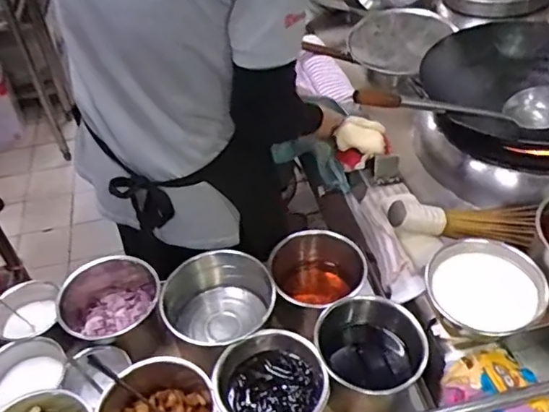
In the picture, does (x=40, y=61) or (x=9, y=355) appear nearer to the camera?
(x=9, y=355)

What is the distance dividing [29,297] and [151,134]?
0.364 metres

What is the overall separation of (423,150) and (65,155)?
1.791 m

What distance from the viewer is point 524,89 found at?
1.180 meters

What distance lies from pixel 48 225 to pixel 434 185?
185.0 centimetres

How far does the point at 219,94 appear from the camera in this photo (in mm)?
752

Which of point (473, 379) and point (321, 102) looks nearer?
point (473, 379)

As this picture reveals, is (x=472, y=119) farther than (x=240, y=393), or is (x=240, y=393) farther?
(x=472, y=119)

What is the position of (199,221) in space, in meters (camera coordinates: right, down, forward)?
(-0.131, 0.027, 0.946)

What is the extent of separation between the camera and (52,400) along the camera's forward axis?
0.774 metres

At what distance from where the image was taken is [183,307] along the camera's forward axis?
0.945m

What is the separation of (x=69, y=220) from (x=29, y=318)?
155.7 cm

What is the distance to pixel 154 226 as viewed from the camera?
3.113 ft

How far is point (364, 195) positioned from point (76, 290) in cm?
56.7

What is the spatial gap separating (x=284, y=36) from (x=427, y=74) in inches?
25.00

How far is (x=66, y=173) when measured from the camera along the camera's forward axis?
7.955 ft

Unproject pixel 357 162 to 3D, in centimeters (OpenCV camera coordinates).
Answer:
(17.4, -9.0, 114.0)

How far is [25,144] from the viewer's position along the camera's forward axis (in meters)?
2.650

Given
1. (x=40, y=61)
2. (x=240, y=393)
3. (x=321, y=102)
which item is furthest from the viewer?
(x=40, y=61)

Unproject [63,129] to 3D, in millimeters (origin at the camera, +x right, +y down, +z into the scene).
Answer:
(-1014, -369, 2621)

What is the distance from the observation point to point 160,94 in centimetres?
76.2

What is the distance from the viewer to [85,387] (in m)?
0.830

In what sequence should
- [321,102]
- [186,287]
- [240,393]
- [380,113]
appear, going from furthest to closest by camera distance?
[380,113] → [321,102] → [186,287] → [240,393]
